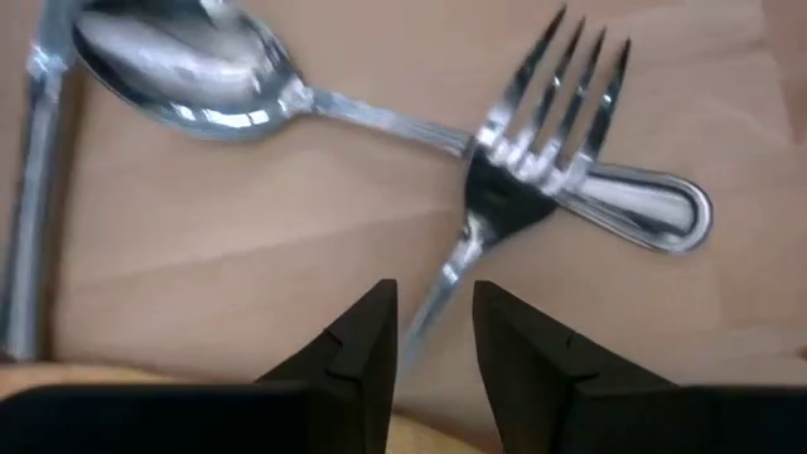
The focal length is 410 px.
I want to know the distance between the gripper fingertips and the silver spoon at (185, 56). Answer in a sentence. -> Measured at the fingertips, my distance to the silver spoon at (185, 56) is 10.5 cm.
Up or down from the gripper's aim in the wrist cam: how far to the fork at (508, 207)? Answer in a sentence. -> In the eye-in-hand camera, the up/down gap between the gripper's aim and the fork at (508, 207) is 1.9 cm up.
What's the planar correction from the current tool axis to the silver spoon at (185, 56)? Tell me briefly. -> Shift 7.7 cm left and 6.0 cm up.
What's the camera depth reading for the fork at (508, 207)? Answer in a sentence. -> The estimated depth of the fork at (508, 207) from the camera is 11.7 cm.
